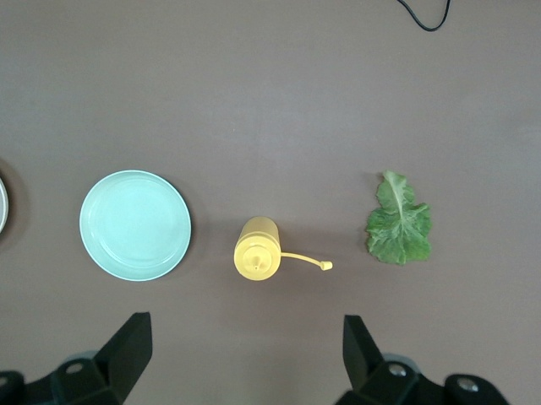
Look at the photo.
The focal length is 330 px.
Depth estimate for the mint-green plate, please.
23.3 inches
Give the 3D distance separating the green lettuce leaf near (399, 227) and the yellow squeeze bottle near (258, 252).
11.1 inches
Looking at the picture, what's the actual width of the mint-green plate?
7.7 inches
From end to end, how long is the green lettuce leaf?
6.2 inches
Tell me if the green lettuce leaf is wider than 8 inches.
No
